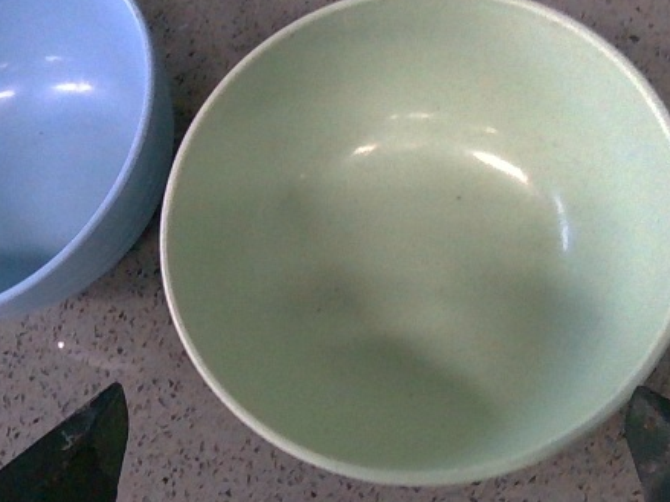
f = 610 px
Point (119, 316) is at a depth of 22.4 cm.
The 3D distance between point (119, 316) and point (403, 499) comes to 12.0 cm.
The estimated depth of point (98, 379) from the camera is 21.7 cm.
